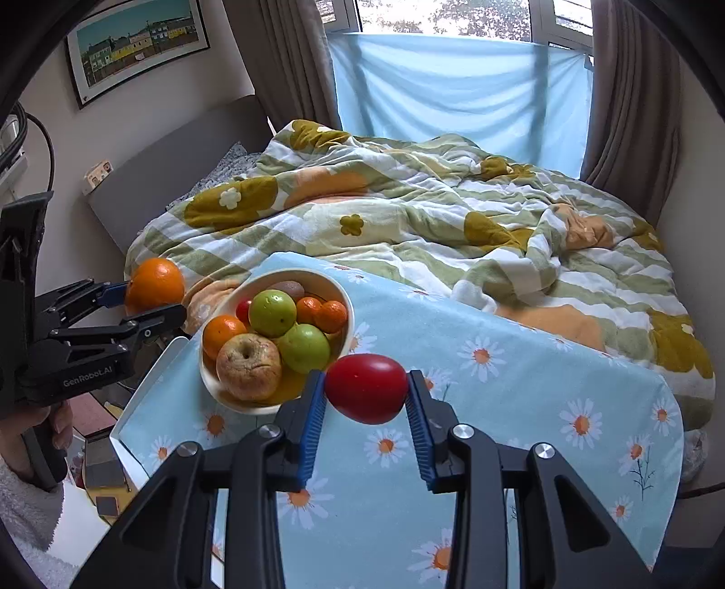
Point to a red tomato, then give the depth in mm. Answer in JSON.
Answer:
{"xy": [366, 388], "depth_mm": 103}

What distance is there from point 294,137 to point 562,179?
109.7cm

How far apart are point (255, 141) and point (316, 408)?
63.83 inches

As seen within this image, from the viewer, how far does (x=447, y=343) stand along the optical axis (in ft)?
1.00

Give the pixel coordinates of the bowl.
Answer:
(345,290)

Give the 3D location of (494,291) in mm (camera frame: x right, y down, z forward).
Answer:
(248, -34, 487)

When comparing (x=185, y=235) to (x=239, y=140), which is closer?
(x=185, y=235)

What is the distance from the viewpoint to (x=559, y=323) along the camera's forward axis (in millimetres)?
443

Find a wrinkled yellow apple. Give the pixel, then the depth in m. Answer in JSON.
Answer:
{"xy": [248, 367], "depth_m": 0.246}

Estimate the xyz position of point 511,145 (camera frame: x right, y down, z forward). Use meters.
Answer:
(0.744, -0.821, 1.069)

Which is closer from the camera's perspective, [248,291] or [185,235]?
[248,291]

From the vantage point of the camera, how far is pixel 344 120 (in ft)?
4.36

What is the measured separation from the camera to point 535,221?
679mm

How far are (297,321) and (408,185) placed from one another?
0.69m

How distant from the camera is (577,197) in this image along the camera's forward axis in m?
0.75

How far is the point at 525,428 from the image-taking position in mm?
229

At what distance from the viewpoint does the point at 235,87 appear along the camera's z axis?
1068mm

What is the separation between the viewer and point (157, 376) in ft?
0.99

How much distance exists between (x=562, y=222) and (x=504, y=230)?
0.660ft

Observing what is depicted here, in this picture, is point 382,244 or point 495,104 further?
point 495,104

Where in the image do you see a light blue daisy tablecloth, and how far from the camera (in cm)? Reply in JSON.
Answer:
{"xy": [521, 408], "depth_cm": 24.3}

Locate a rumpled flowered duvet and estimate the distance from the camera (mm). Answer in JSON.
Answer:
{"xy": [431, 218], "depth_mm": 690}
